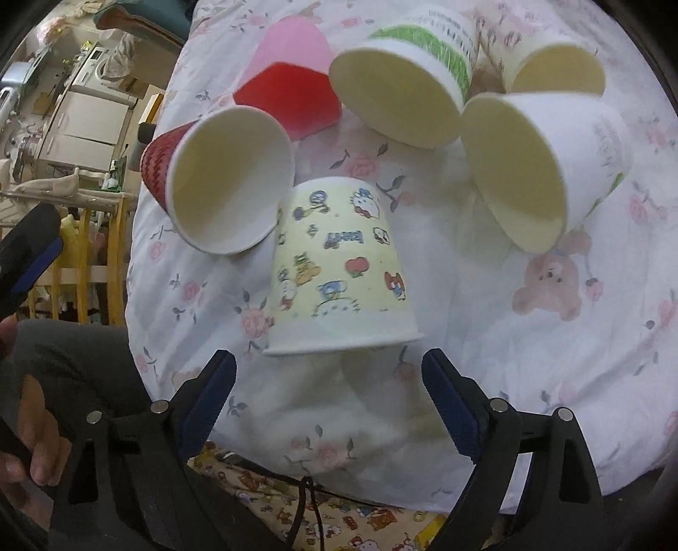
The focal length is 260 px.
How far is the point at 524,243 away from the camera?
0.095 metres

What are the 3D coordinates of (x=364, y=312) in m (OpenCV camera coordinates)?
(0.012, 0.010, 0.085)

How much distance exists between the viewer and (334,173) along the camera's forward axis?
15.5 centimetres

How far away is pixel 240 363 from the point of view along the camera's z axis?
17.1cm

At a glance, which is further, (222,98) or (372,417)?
(222,98)

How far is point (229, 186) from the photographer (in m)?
0.152

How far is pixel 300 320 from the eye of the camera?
0.089 meters

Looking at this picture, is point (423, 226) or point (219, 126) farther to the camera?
point (423, 226)

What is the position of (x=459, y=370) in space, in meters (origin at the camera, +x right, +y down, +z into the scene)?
(0.068, 0.046, 0.118)

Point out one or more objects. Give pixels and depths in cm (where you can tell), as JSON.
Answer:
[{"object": "floral sheet", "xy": [529, 359], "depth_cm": 9.9}, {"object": "white cup", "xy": [547, 165]}, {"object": "red ribbed cup", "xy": [220, 178], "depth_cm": 13.9}, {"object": "cartoon cup", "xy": [339, 267], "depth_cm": 9.0}]

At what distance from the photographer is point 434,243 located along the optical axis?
0.426 feet

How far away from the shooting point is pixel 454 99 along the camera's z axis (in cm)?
7.9

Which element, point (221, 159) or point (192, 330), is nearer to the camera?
point (221, 159)

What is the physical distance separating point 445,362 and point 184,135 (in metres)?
0.155

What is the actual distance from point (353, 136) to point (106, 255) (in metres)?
1.622

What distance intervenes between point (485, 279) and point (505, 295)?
1.4cm

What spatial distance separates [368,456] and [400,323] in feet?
0.308

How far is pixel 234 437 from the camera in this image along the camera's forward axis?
0.169m
